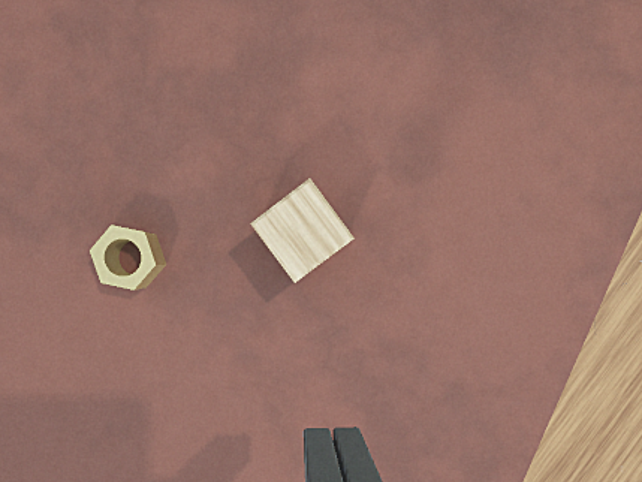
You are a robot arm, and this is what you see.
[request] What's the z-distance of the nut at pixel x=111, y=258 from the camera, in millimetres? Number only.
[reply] 157
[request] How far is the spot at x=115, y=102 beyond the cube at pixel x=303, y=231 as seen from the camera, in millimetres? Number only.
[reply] 26
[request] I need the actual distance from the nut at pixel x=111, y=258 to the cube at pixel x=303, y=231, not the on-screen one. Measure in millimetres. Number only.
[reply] 89
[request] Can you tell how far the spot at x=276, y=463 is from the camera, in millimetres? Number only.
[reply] 164
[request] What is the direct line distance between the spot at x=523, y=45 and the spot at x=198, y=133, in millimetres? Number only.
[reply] 150
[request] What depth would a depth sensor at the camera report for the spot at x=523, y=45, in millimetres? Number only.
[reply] 184
